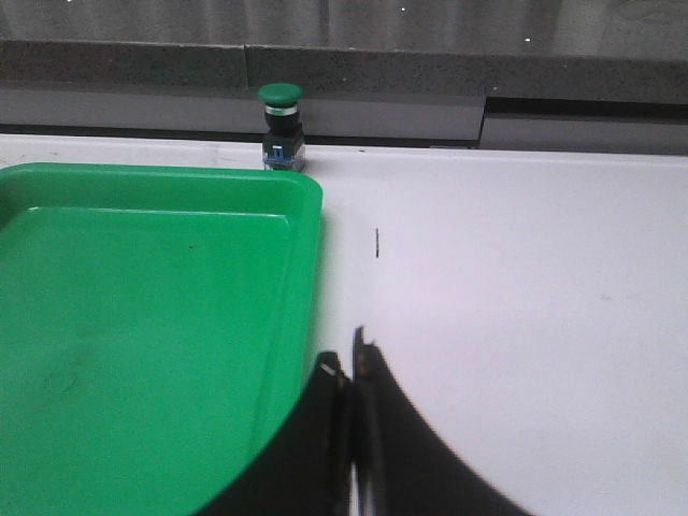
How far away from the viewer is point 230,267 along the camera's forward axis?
14.35 inches

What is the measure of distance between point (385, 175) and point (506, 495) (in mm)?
301

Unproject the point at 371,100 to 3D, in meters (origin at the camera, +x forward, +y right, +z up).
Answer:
(0.513, 0.030, 0.140)

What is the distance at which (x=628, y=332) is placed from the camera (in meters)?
0.322

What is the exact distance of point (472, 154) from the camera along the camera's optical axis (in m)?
0.521

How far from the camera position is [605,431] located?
0.266m

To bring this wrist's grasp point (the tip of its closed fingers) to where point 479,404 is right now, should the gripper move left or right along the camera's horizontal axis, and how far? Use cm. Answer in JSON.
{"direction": "right", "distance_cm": 7.0}

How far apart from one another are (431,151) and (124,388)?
36.1cm

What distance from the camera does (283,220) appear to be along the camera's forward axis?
1.365 feet

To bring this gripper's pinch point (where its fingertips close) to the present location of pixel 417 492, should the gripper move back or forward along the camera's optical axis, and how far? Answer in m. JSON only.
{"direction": "back", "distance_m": 0.052}

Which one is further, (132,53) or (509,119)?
(509,119)

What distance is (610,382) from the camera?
0.291 meters

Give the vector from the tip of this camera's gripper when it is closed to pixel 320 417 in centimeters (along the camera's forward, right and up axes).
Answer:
(-3.2, -0.6, 0.5)

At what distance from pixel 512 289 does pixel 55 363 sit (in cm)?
27.9

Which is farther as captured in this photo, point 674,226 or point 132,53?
point 132,53

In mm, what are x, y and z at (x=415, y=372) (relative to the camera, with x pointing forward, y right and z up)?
(295, 42, -71)

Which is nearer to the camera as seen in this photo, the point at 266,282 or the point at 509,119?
the point at 266,282

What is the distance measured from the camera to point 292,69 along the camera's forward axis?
48.7cm

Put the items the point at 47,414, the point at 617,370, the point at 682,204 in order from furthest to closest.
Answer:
the point at 682,204, the point at 617,370, the point at 47,414

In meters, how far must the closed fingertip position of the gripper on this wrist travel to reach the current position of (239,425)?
0.164

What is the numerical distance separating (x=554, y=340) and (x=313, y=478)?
281mm

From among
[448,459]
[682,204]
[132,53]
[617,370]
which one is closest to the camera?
[448,459]

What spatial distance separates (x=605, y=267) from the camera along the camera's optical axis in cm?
37.5

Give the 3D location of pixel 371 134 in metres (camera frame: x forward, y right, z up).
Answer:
(0.536, 0.031, 0.112)

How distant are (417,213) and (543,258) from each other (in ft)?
0.338

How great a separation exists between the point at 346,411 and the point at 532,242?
34.2cm

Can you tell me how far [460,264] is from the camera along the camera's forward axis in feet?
1.235
